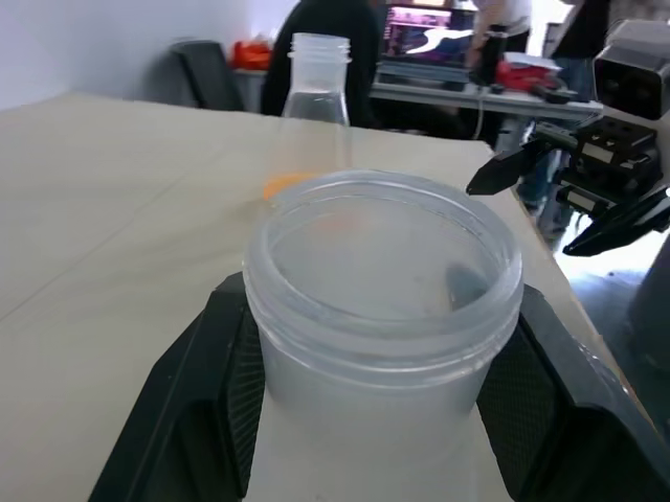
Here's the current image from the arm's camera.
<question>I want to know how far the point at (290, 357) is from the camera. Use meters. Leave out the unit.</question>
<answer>0.064</answer>
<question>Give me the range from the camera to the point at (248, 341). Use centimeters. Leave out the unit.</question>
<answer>6.9</answer>
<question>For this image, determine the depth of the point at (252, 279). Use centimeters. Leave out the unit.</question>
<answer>6.8</answer>
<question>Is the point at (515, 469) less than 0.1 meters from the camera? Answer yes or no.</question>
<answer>yes</answer>
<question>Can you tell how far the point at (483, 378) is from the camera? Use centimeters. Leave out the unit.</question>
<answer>7.2</answer>
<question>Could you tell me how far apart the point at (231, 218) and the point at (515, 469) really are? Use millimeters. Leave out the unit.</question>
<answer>360</answer>
